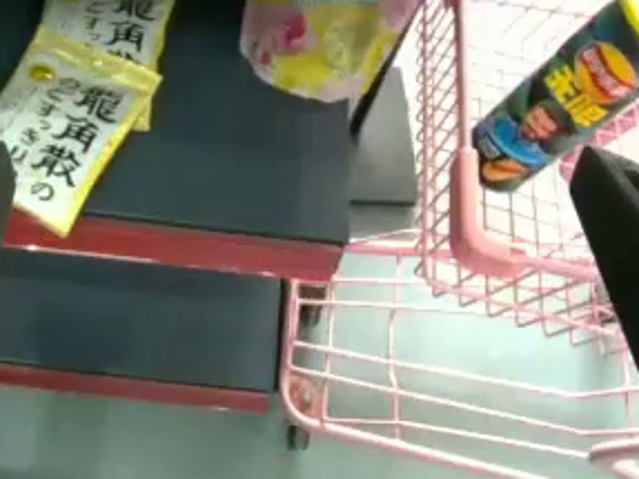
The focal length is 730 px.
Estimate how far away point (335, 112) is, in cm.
75.8
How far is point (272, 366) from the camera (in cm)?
102.9
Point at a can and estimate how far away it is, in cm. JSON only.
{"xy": [633, 45], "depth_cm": 47.2}
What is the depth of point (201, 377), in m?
1.015
